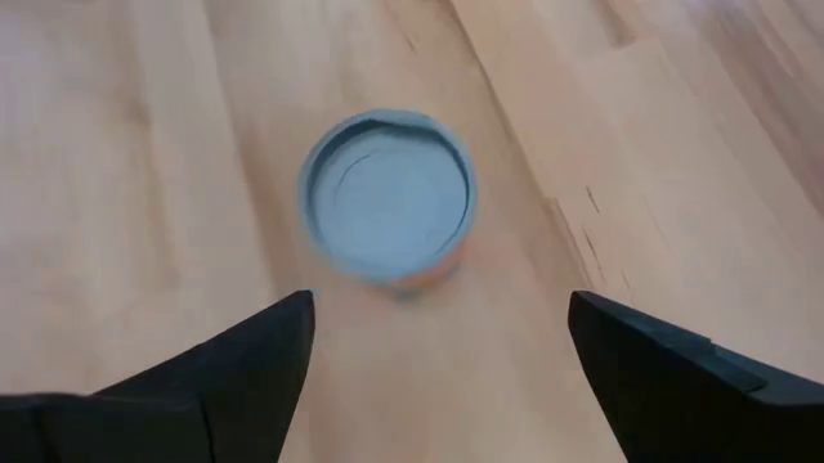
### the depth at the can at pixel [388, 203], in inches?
5.8in

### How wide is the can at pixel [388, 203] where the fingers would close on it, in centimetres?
6.0cm

